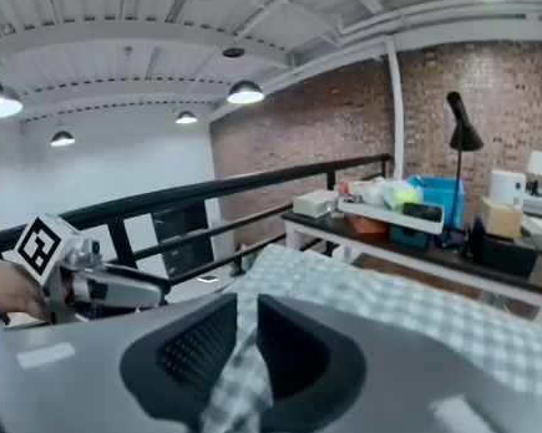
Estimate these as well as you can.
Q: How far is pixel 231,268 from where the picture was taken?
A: 6.177 m from the camera.
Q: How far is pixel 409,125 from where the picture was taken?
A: 2.045 m from the camera.
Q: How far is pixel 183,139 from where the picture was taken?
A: 5.419 m from the camera.
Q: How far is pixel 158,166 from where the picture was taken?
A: 5.047 m from the camera.
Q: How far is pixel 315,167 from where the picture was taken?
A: 1.241 m from the camera.
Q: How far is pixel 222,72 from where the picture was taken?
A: 3.399 m from the camera.
